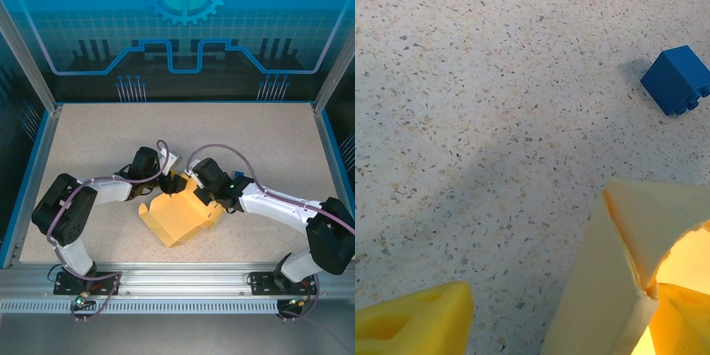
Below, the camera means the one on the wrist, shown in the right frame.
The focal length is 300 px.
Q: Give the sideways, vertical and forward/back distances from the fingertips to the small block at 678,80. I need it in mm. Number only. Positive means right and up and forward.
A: (+87, +41, +169)
